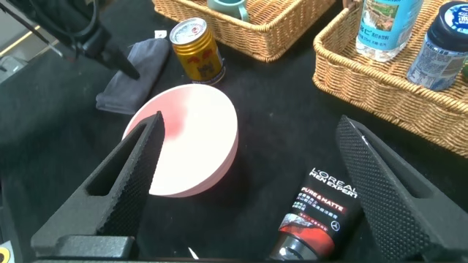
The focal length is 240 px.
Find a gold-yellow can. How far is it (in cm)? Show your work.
Location: (191, 36)
Edge pixels: (182, 21), (213, 83)
Span in the image = sqrt((213 - 182)^2 + (83 - 21)^2) = 69 px
Physical span: about 10.6 cm
Distance = focal length * physical span / span in the image = 240 * 10.6 / 69 = 36.9 cm
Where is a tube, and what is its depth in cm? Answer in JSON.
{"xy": [327, 208], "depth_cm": 24.1}
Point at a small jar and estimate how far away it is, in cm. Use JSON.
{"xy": [436, 68], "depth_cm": 26.5}
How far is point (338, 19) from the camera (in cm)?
31.7
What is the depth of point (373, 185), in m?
0.092
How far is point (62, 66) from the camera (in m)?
0.571
